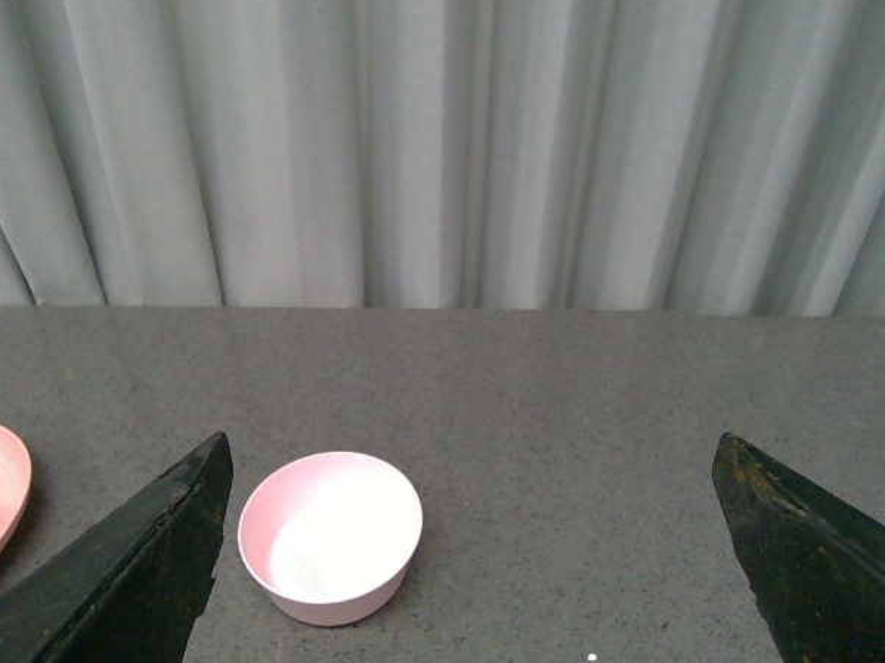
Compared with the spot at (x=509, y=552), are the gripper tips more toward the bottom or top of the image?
top
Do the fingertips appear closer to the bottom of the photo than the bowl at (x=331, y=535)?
no
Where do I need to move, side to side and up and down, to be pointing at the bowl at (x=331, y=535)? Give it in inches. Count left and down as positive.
(2.7, 11.5)
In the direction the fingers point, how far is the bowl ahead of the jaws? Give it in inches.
8.7
